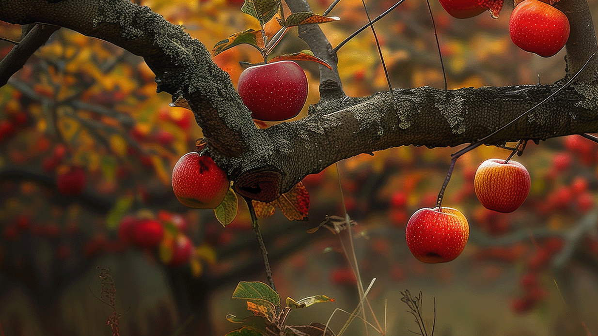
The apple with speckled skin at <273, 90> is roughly 7.1 cm across.
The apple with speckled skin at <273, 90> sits 116.9 cm from the camera.
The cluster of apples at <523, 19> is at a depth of 116.5 cm.
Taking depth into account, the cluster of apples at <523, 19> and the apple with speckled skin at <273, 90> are 30.9 cm apart.
